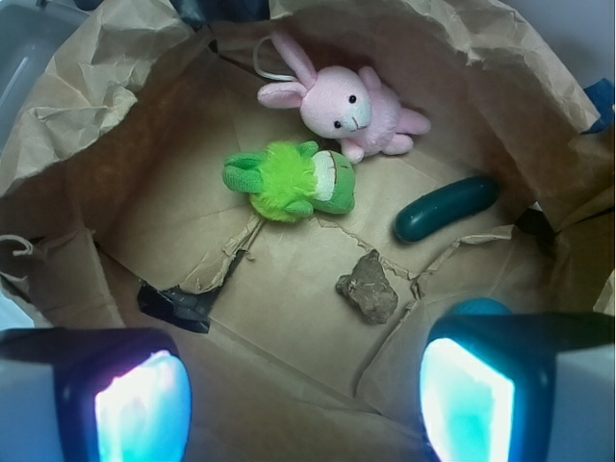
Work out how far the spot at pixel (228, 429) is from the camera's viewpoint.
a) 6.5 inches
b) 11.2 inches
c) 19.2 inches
a
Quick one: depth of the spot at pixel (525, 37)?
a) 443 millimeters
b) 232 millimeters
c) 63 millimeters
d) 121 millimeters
d
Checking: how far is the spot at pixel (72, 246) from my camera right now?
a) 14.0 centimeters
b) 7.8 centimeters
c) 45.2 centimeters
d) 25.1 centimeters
a
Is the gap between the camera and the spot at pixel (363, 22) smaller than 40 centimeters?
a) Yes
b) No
a
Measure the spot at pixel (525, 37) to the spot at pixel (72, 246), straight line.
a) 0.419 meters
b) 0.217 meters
b
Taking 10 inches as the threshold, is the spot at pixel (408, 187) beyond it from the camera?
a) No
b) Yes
a
